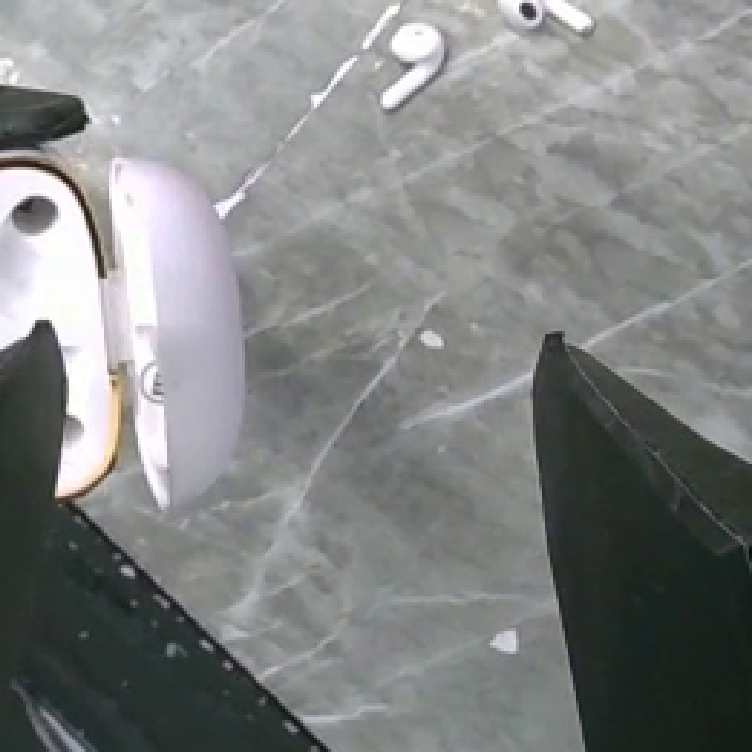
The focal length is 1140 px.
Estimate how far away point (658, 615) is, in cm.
9.2
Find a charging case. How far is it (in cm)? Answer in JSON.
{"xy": [148, 321], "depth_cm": 16.1}
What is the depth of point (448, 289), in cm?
39.1
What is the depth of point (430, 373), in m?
0.392
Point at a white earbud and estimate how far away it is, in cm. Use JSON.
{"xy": [416, 44], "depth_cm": 38.3}
